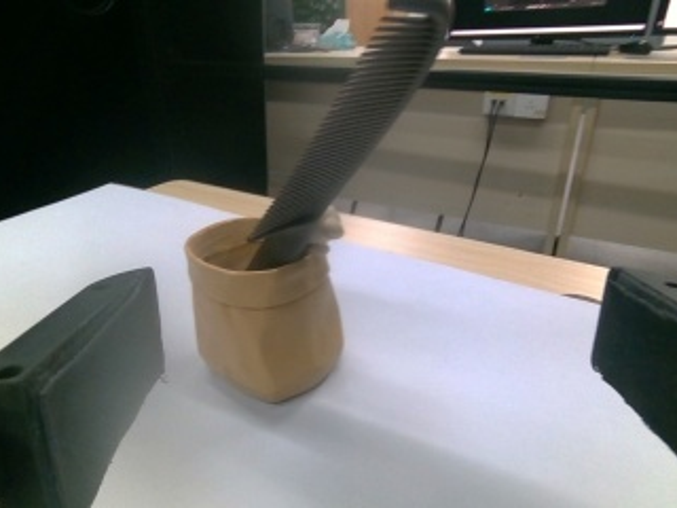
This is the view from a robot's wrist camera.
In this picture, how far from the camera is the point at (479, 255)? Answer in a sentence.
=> The point at (479, 255) sits 43.1 cm from the camera.
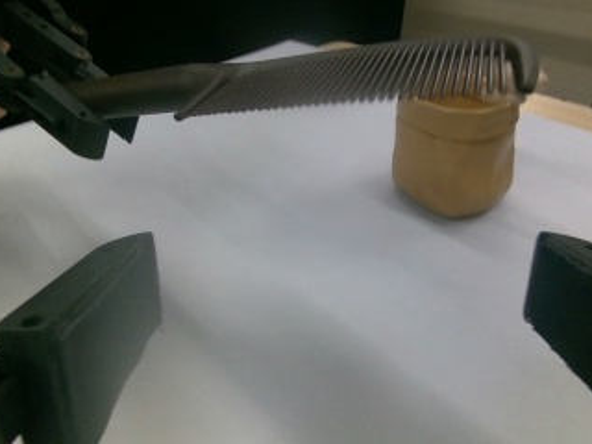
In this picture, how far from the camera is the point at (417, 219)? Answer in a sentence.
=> The point at (417, 219) sits 27.9 cm from the camera.
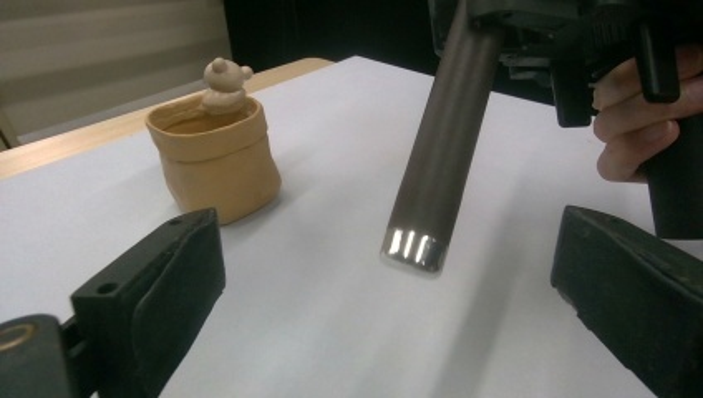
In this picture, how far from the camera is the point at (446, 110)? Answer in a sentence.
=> The point at (446, 110) sits 10.6 cm from the camera.
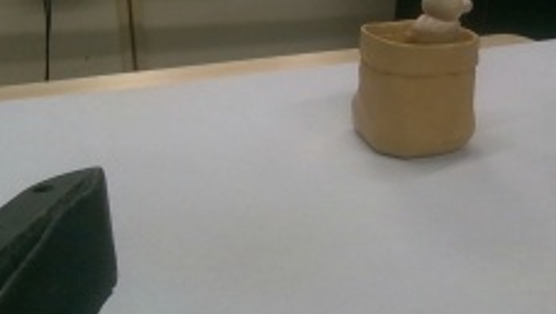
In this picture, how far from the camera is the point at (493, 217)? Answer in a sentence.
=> The point at (493, 217) sits 28.9 cm from the camera.
